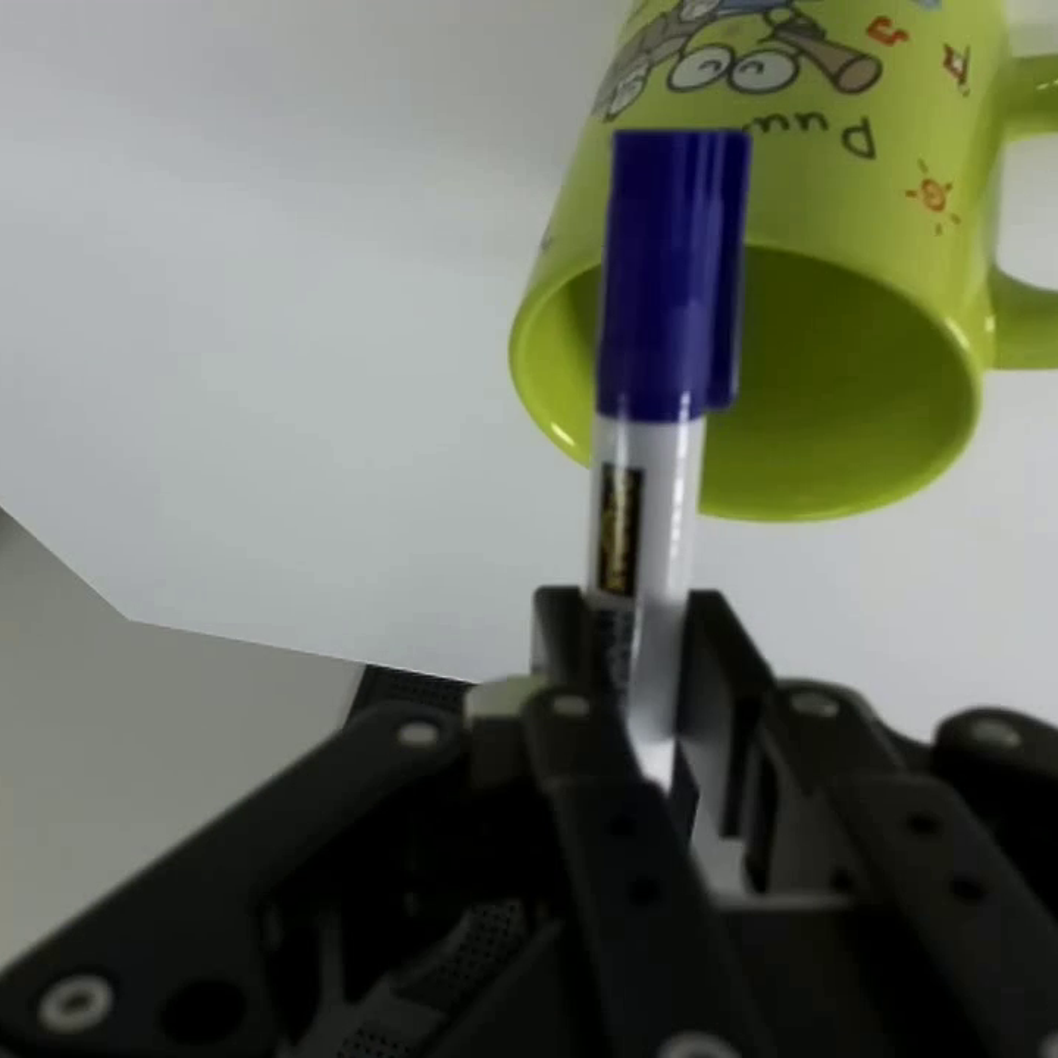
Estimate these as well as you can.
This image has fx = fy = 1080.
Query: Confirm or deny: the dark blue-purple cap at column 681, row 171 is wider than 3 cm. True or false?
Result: False.
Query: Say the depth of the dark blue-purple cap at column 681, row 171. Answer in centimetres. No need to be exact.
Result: About 14 cm.
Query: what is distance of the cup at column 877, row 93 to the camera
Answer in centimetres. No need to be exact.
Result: About 18 cm.
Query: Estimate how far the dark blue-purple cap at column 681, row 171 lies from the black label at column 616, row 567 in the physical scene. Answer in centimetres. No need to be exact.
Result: About 5 cm.
